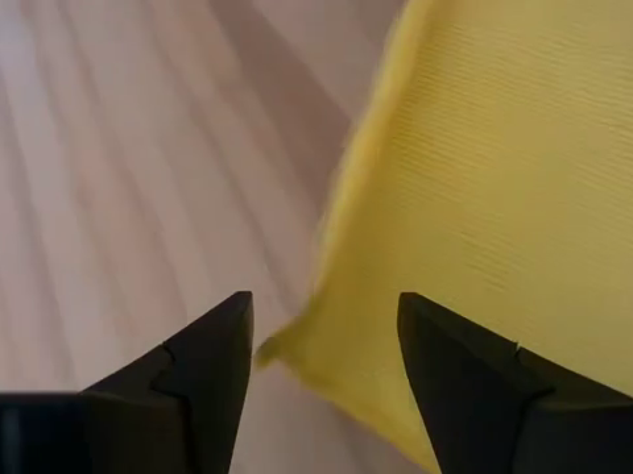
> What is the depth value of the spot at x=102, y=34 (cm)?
18.2 cm
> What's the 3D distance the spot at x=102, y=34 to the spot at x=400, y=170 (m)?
0.146 m
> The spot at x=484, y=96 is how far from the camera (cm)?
13.0 cm
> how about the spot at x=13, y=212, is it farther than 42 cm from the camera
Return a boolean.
False
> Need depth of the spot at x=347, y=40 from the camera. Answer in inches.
5.8 in
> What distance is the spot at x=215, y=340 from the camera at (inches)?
2.9 in
